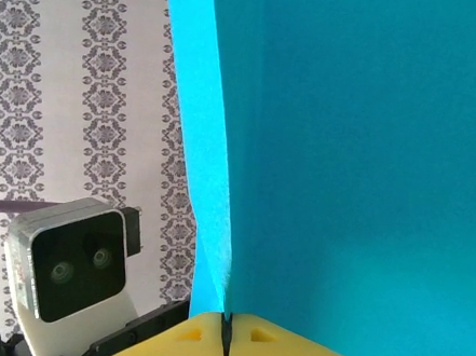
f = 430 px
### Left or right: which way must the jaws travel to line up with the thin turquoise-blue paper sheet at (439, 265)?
That's right.

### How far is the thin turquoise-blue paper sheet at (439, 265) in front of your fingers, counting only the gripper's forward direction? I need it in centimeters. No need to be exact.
It's 6 cm.

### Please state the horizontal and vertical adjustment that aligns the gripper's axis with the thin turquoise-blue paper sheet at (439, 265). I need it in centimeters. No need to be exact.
It's 8 cm to the right and 3 cm down in the gripper's frame.

